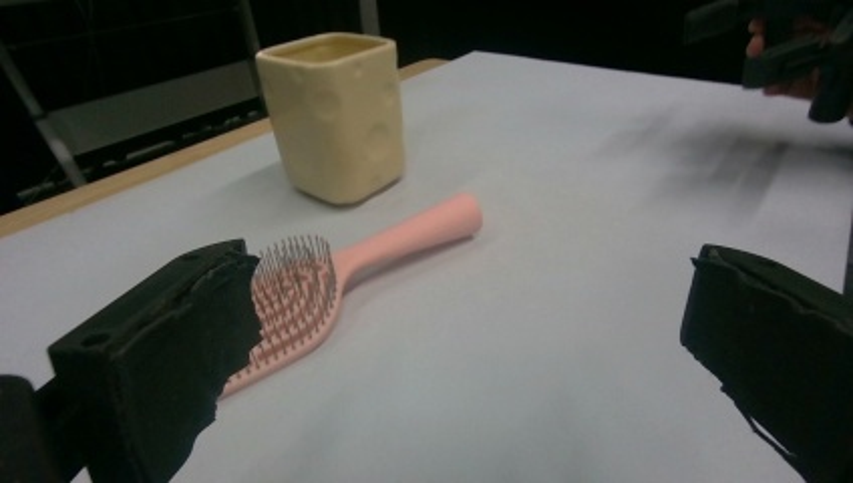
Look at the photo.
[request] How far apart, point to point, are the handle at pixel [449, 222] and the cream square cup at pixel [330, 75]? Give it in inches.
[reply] 5 in
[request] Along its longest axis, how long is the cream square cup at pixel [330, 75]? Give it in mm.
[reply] 142 mm
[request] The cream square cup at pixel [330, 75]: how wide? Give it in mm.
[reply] 99 mm
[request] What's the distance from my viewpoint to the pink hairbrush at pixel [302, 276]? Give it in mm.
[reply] 251 mm
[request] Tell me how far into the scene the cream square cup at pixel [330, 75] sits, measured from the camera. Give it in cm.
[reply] 28 cm
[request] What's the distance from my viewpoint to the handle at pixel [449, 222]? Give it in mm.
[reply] 286 mm
